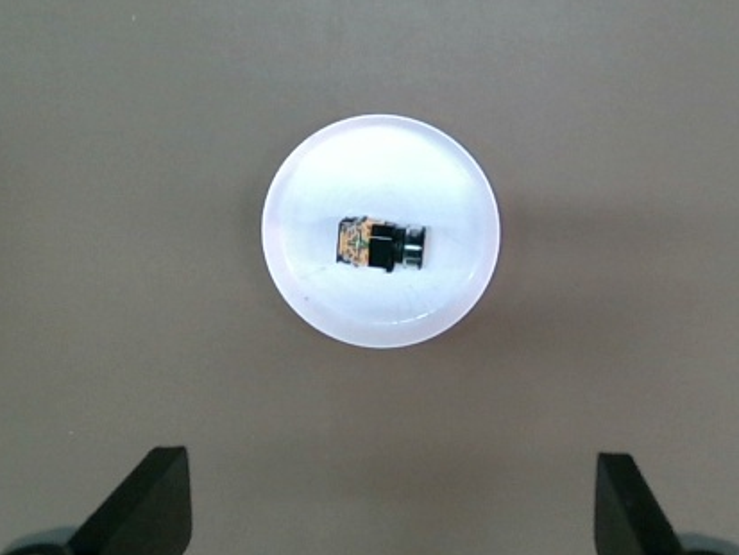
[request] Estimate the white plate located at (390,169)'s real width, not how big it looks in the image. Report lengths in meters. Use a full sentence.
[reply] Side to side, the width of the white plate located at (390,169) is about 0.185 meters.
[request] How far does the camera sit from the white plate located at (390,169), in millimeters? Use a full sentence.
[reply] The distance between the lens and the white plate located at (390,169) is 548 millimeters.
